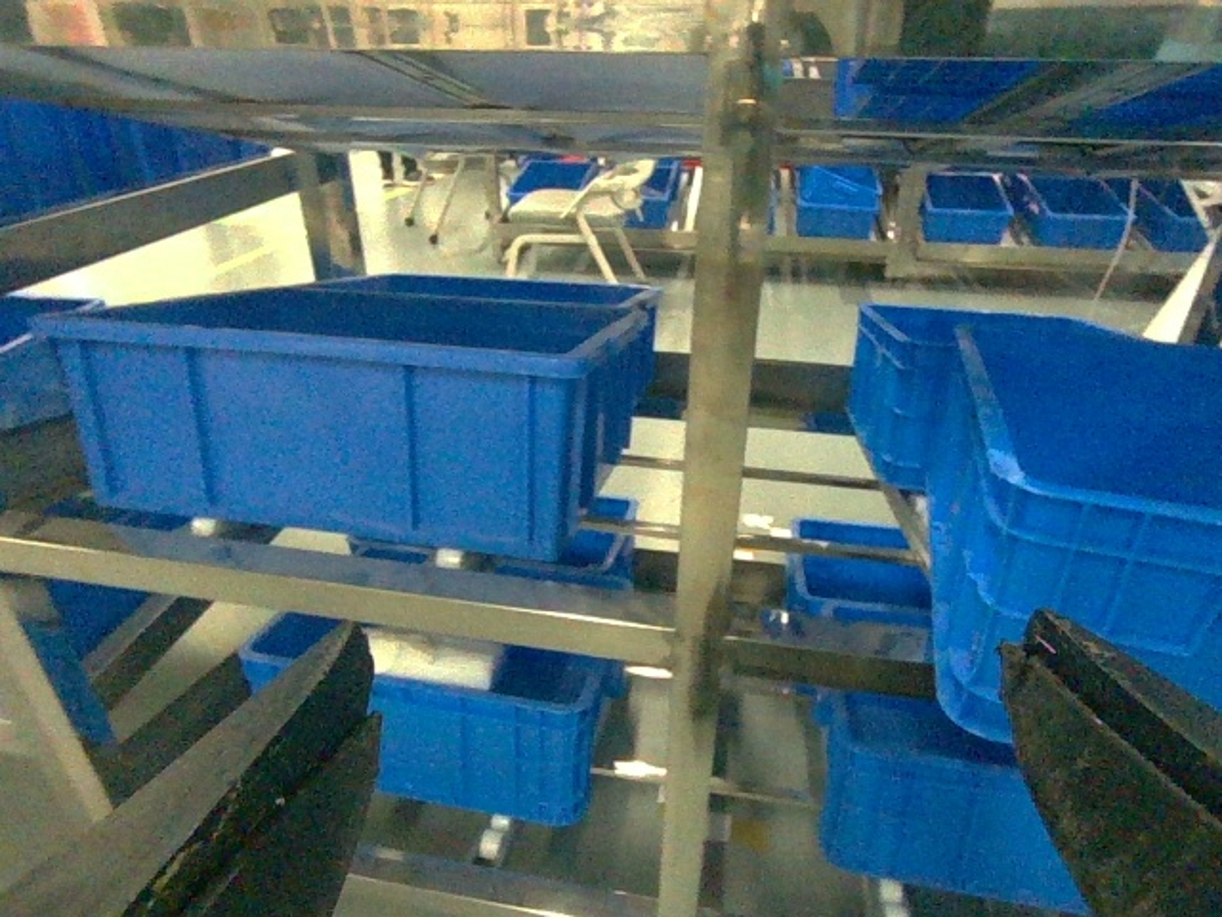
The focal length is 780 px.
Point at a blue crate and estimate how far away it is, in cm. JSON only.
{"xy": [417, 425], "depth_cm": 60.3}
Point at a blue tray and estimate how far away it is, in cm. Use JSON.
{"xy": [927, 803], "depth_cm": 78.8}
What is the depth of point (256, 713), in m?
0.079
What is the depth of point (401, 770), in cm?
90.2
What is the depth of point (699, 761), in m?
0.640
